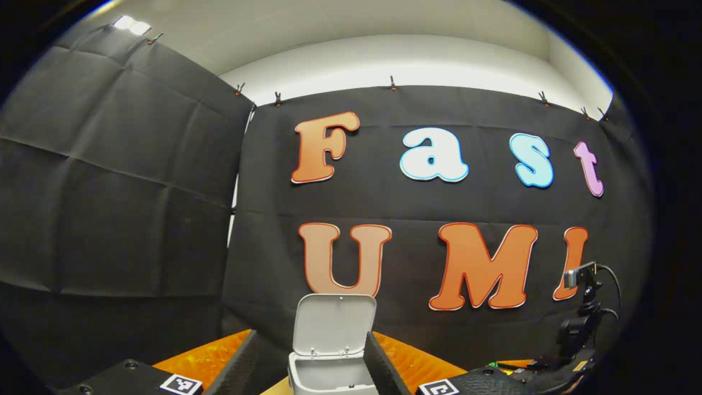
Which has the larger depth value, pixel x=344, y=84 or pixel x=206, y=91? Tell me briefly. Probably pixel x=344, y=84.
Are the camera and pixel x=333, y=329 separated by more than 1000mm? (Y/N) N.
Between pixel x=424, y=255 and pixel x=491, y=321, how far is it? Tell me briefly. About 397mm, straight-line.
distance from camera to pixel x=424, y=255? Answer in a sentence. Pixel x=424, y=255 sits about 695mm away.
What's the distance from my viewpoint to pixel x=227, y=84? Tell me briefly. Roughly 907mm.
I want to know how far pixel x=491, y=321 is from the camera. Tell me briefly. Maybe 587mm.
